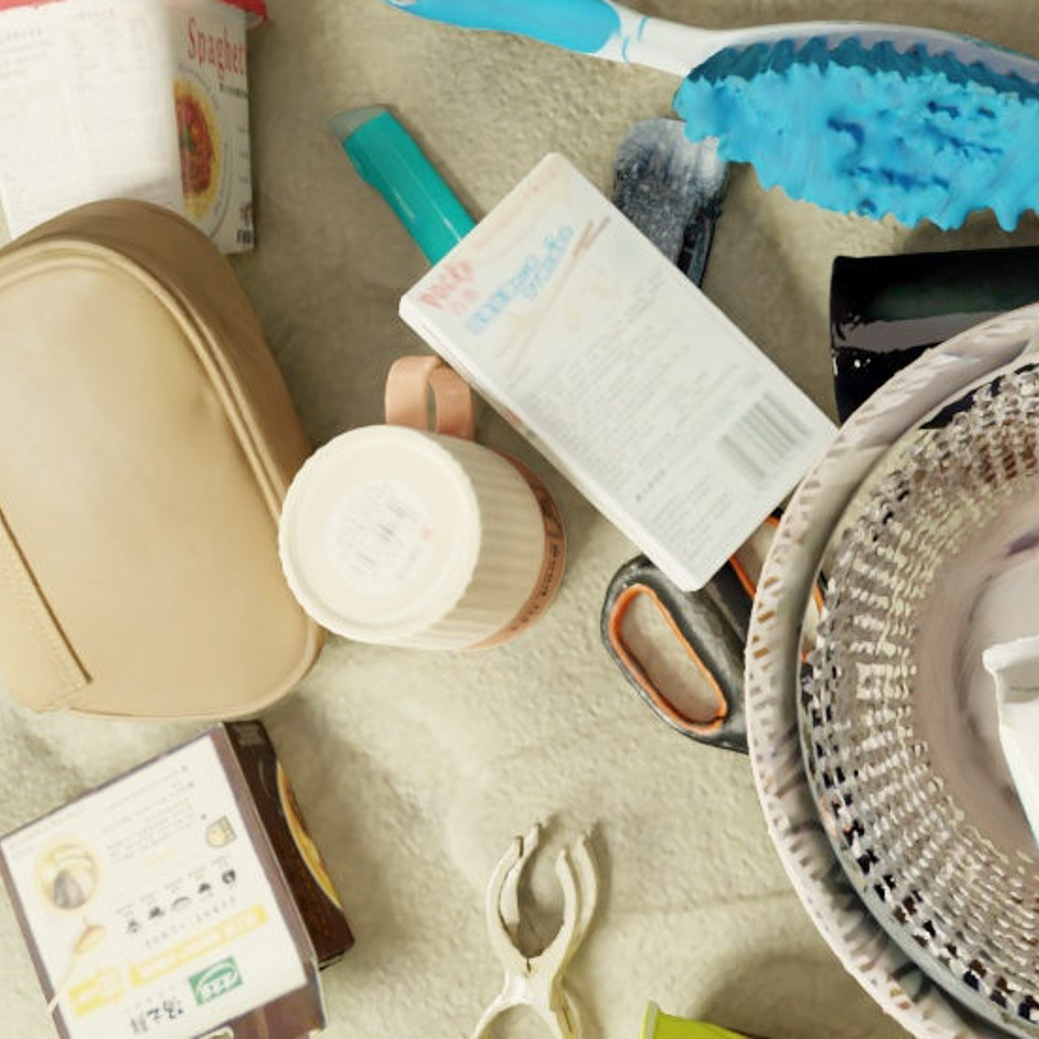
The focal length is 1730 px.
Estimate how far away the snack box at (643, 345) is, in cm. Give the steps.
Endpoints: (470, 230), (765, 519)
Actual size ≈ 15.8 cm
Size in the image = √((765 − 470)² + (519 − 230)²) = 413 px
Distance from the camera = focal length × actual size ÷ size in the image = 1730 × 15.8 ÷ 413 = 66.2 cm
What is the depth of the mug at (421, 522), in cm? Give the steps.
Endpoints: (421, 355), (421, 650)
Actual size ≈ 11.4 cm
Size in the image = 650 − 355 = 295 px
Distance from the camera = focal length × actual size ÷ size in the image = 1730 × 11.4 ÷ 295 = 66.9 cm
